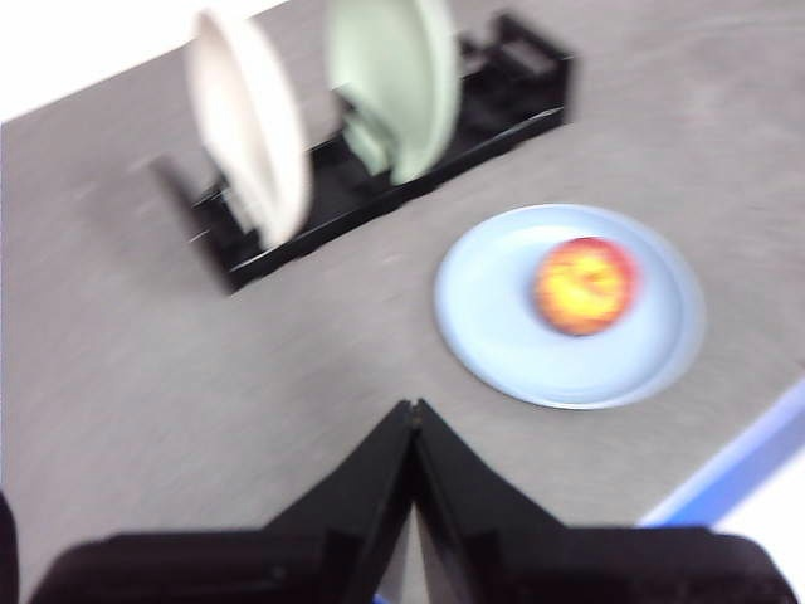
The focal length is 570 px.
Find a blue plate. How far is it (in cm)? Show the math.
Location: (493, 327)
Edge pixels: (435, 306), (703, 306)
Size in the image = 703 - 435 = 268 px
Actual size ≈ 21.8 cm
Depth = focal length × actual size / size in the image = 570 × 21.8 / 268 = 46.4 cm
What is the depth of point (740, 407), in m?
0.42
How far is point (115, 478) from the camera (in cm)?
43.6
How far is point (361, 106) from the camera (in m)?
0.54
